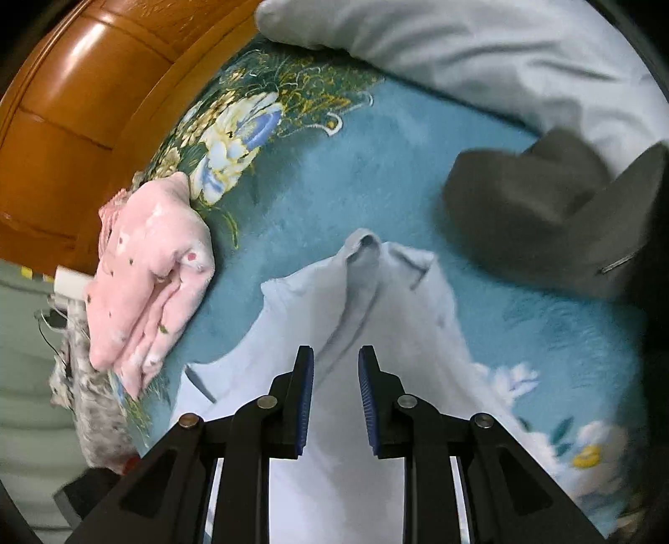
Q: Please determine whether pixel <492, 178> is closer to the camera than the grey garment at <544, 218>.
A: Nope.
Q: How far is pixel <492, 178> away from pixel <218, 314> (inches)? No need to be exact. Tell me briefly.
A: Straight-line distance, pixel <492, 178> to pixel <218, 314>: 10 inches.
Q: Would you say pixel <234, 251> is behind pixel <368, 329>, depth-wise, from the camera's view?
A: Yep.
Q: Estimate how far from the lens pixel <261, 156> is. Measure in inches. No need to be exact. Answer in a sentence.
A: Seen from the camera, pixel <261, 156> lies at a depth of 11 inches.
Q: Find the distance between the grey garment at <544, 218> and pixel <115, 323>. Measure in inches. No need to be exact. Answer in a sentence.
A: The estimated distance from pixel <115, 323> to the grey garment at <544, 218> is 16 inches.
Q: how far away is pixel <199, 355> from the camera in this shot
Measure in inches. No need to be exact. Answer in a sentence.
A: Pixel <199, 355> appears at a camera distance of 10 inches.
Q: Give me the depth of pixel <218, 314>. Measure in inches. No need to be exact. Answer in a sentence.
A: Pixel <218, 314> sits 10 inches from the camera.
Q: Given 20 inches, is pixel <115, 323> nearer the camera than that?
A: Yep.
